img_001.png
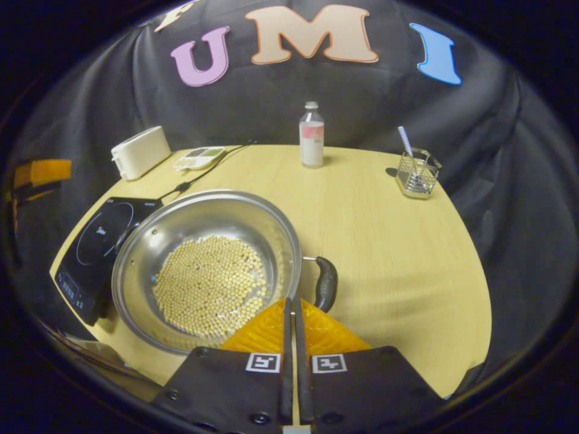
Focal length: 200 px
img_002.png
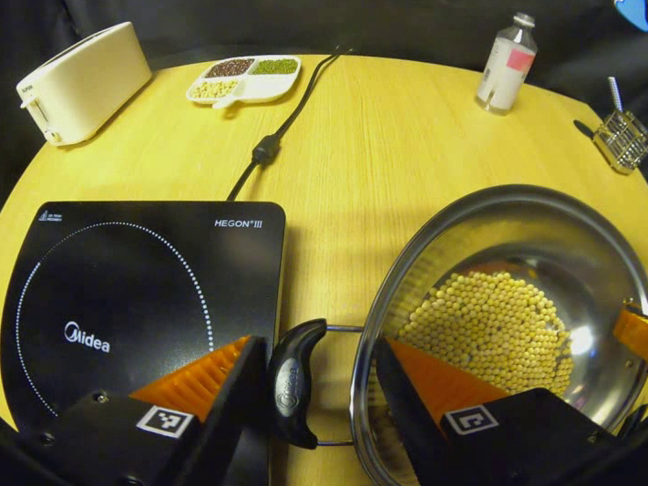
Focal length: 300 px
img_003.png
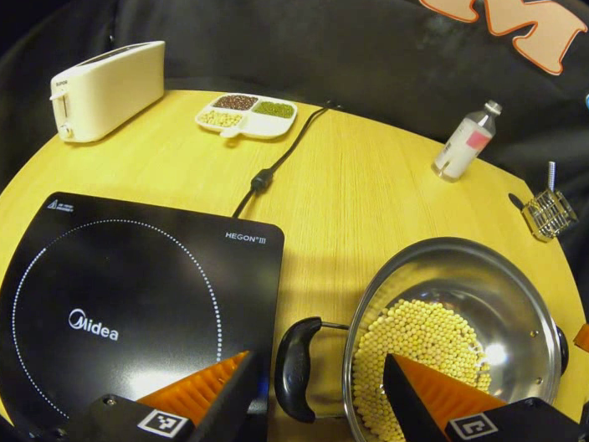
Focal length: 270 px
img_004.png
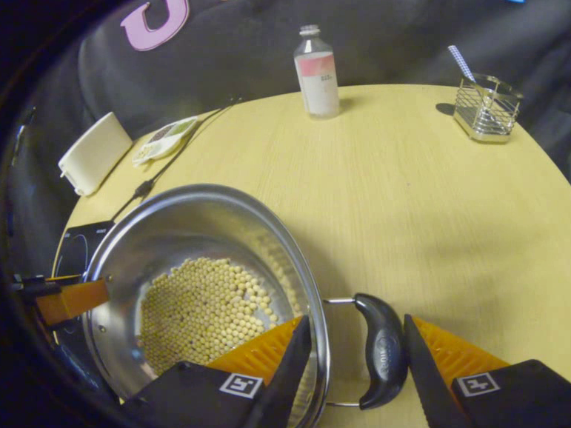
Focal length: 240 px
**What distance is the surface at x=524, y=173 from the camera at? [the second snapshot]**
28.5 cm

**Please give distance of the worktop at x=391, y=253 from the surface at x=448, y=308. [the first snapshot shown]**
15.3 cm

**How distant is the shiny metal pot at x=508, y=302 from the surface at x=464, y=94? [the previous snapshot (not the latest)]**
44.6 cm

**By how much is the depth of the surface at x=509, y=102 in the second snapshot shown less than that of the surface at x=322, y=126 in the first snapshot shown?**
10.9 cm

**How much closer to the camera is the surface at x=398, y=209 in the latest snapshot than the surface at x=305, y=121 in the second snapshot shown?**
8.2 cm

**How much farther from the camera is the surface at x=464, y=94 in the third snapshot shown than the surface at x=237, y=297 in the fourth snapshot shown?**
18.7 cm

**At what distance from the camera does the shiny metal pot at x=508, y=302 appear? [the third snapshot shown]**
21.2 cm

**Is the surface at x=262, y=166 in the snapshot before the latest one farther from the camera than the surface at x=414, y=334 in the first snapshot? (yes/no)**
yes

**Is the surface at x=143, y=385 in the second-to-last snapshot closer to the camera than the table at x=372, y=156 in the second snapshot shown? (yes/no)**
yes

